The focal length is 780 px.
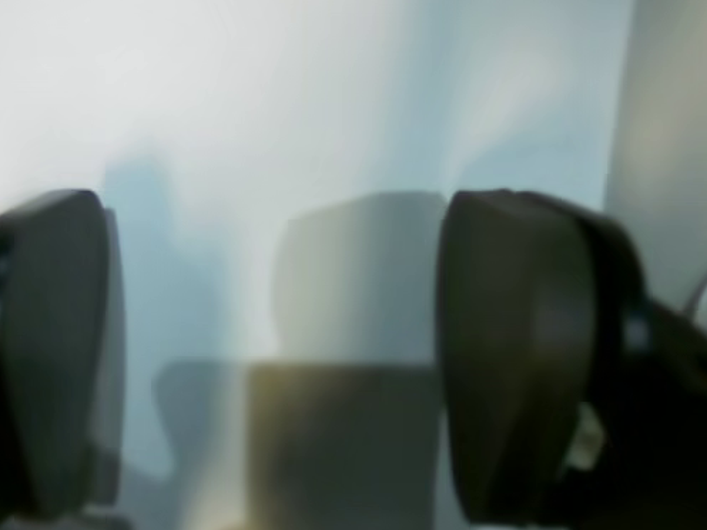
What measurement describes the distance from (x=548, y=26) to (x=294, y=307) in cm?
5.8

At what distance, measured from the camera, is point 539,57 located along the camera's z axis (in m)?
0.12

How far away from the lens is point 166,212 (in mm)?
113

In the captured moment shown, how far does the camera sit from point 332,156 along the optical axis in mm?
117

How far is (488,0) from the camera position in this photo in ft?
0.39

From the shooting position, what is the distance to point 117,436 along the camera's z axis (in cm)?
11.4

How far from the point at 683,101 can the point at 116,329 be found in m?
0.10

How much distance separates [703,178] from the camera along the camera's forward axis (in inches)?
5.02

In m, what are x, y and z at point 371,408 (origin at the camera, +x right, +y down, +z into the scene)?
(0.003, 0.022, 0.121)

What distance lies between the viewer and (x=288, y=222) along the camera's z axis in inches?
4.58

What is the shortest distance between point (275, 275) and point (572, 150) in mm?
50

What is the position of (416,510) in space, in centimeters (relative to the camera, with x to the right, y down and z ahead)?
(1.0, 3.9, 12.3)

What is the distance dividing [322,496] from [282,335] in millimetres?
26

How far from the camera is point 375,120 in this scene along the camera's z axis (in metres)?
0.12

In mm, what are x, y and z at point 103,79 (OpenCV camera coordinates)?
(-36, -26, 109)

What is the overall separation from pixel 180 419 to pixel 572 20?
0.09 meters

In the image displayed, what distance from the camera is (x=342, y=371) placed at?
4.72 inches
